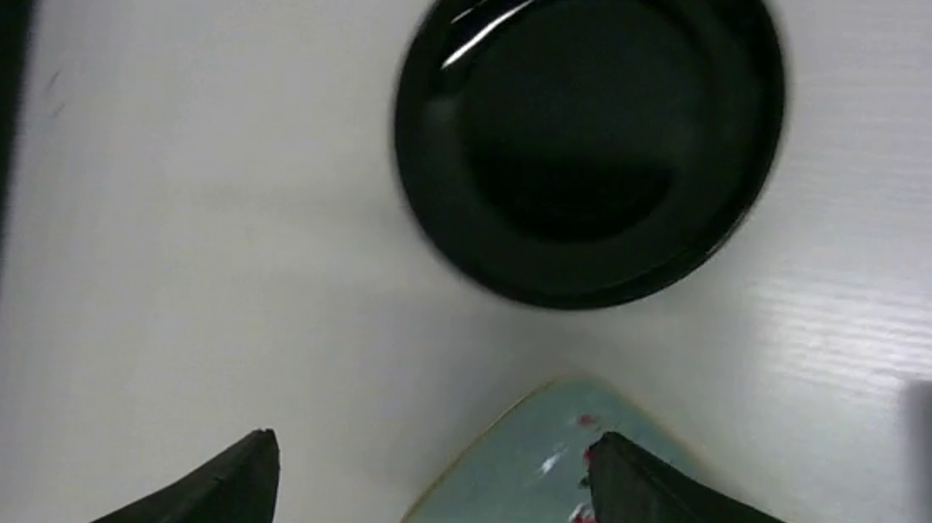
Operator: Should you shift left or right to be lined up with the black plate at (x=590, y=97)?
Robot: Right.
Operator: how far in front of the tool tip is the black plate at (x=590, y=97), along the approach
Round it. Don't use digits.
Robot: Sixteen centimetres.
